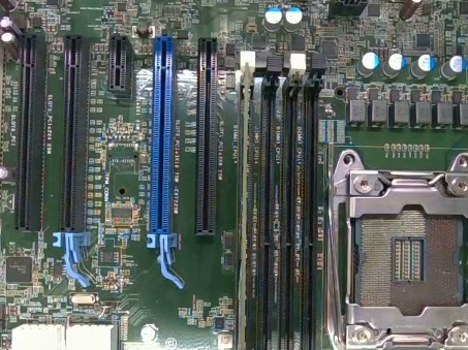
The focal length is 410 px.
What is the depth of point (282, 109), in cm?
19.2
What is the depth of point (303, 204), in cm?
19.1
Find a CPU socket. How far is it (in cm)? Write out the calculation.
Pixel: (410, 275)
Edge pixels: (413, 171), (413, 349)
Size in the image = 349 - 171 = 178 px
True size ≈ 8.3 cm
Depth = focal length * true size / size in the image = 410 * 8.3 / 178 = 19.1 cm
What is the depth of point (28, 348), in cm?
17.9
